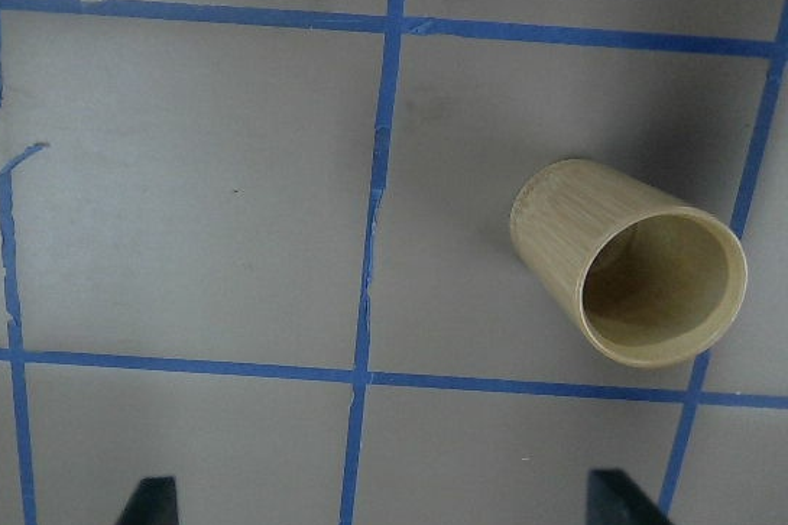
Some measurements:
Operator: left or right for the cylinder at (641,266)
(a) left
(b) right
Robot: (b) right
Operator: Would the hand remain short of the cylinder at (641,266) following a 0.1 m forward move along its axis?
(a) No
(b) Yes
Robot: (b) Yes
